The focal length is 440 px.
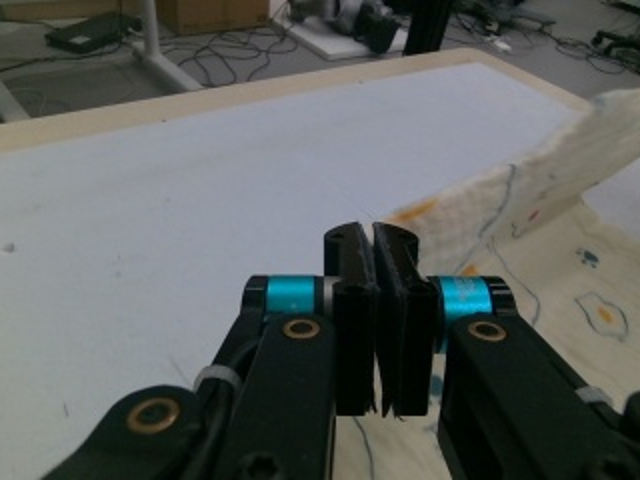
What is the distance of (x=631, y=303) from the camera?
10.08 inches

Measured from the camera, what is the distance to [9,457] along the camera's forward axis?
6.11 inches

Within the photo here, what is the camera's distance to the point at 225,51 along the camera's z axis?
2065mm

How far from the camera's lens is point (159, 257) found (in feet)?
0.763

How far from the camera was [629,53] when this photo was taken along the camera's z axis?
116.54 inches

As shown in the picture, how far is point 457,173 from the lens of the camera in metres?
0.335

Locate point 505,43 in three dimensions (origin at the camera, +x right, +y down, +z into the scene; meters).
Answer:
(1.224, -1.305, 2.844)

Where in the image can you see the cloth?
(549, 181)

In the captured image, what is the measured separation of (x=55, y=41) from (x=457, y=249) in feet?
7.230

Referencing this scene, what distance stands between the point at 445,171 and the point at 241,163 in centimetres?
15.5

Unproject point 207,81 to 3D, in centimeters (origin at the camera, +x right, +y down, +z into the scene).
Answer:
(-47.2, -66.5, 181.4)

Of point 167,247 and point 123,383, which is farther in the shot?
point 167,247

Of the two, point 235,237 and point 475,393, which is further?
point 235,237

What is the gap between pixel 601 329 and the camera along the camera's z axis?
0.238 metres

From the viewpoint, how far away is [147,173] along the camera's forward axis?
284 mm

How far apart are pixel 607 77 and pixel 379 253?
10.662 ft

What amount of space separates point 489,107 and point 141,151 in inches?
13.01

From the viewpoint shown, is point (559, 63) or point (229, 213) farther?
point (559, 63)
